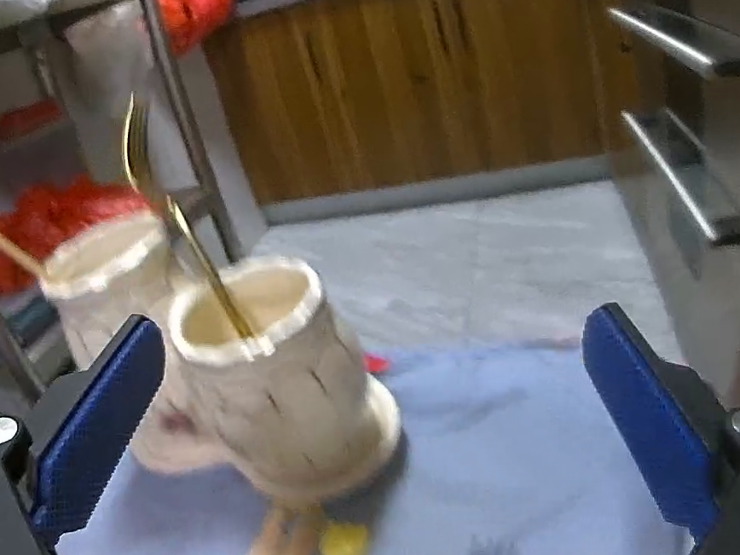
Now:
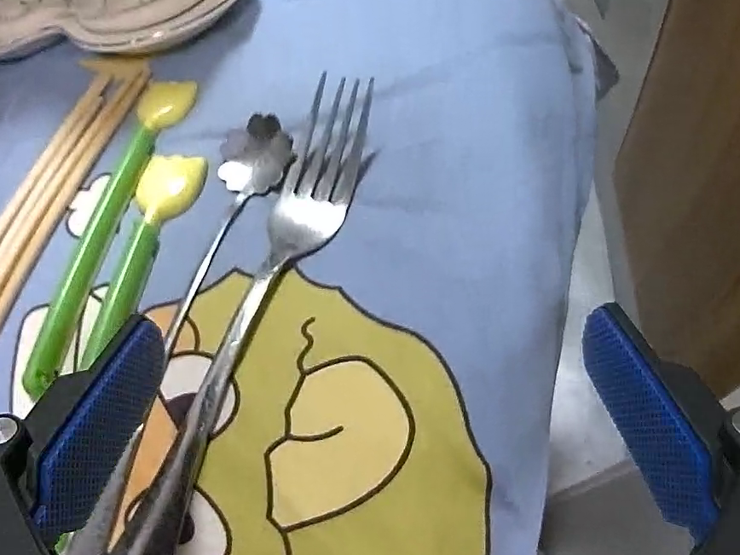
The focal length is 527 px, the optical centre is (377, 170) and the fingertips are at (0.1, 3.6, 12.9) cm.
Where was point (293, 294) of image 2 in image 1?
out of view
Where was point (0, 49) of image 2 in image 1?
[174, 468]
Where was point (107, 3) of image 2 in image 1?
[281, 467]
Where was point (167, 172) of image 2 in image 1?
out of view
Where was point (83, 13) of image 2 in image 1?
[256, 463]
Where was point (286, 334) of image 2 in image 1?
out of view
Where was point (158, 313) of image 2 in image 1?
out of view
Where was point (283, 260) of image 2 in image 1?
out of view
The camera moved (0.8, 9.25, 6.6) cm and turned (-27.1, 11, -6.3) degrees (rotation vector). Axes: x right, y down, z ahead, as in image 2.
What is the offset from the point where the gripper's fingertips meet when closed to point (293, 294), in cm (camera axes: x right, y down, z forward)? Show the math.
Match in image 1: out of view, so can't triangulate
Estimated depth ≈ 14.1 cm
Right of the camera = (x − centre x) × depth ÷ focal length = (293 − 377) × 14.1 ÷ 527 = -2.2 cm
Down from the camera = (y − centre y) × depth ÷ focal length = (294 − 170) × 14.1 ÷ 527 = 3.3 cm
Offset = (right, down, depth) − fingertips = (-2.2, 3.3, 14.1) − (0.1, 3.6, 12.9) = (-2.3, -0.3, 1.2) cm
Between the fingers? maybe
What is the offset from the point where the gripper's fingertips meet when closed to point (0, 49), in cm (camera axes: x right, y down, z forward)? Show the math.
Match in image 1: (174, 468)
Lens distortion: too large to triangulate
Estimated depth ≈ 21.2 cm
Right of the camera ≈ -19.2 cm
Down from the camera ≈ -6.2 cm
Offset = (right, down, depth) − fingertips = (-19.2, -6.2, 21.2) − (0.1, 3.6, 12.9) = (-19.3, -9.8, 8.3) cm
Between the fingers? no
